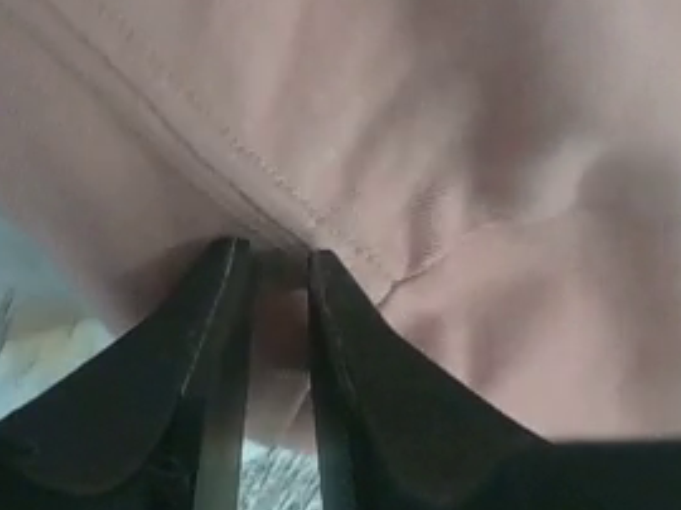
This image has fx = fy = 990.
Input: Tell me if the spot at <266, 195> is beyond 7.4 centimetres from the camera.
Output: Yes
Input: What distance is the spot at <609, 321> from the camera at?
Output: 18.3 centimetres
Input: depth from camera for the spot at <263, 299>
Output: 15.6 centimetres
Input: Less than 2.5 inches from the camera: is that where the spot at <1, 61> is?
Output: No
